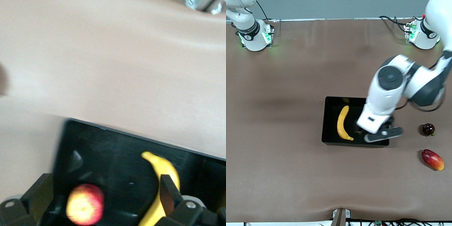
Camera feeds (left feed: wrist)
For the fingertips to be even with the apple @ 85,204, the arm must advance 6.7 inches.
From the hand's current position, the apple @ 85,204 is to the left.
